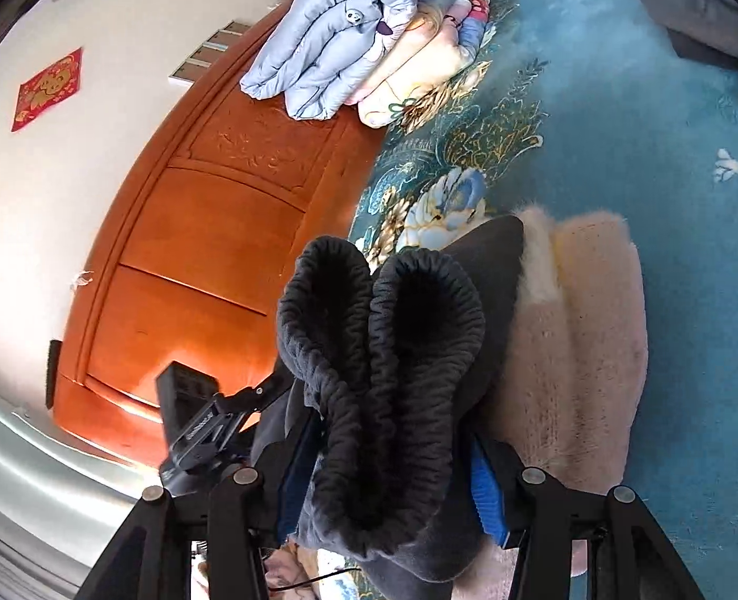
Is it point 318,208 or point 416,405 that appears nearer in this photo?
point 416,405

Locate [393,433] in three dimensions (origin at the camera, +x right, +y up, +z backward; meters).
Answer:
(0.008, -0.043, -0.097)

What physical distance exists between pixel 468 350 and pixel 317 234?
690 mm

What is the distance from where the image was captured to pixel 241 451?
261 mm

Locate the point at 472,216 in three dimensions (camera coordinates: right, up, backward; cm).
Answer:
(12.5, 10.5, -37.4)

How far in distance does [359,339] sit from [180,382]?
24.0cm

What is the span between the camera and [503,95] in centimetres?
39.9

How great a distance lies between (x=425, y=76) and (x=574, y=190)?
0.561 m

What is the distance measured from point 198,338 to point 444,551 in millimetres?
645

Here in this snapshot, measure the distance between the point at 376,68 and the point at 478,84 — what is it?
0.246 m

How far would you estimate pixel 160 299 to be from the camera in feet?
1.913

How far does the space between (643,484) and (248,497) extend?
0.197 m

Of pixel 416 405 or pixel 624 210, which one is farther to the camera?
pixel 624 210

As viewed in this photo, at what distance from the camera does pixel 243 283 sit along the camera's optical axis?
26.01 inches

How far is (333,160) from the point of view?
0.788m

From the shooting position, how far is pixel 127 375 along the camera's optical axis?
533mm

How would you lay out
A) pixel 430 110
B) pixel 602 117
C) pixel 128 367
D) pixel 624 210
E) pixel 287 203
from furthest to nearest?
pixel 287 203, pixel 430 110, pixel 128 367, pixel 602 117, pixel 624 210

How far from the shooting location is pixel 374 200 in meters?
0.697

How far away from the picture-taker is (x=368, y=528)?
0.083m

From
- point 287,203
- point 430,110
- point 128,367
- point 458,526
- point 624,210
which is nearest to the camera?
point 458,526

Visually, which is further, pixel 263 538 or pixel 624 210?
pixel 624 210

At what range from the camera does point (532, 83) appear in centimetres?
34.3

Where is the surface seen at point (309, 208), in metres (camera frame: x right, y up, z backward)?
(-0.143, 0.220, -0.747)
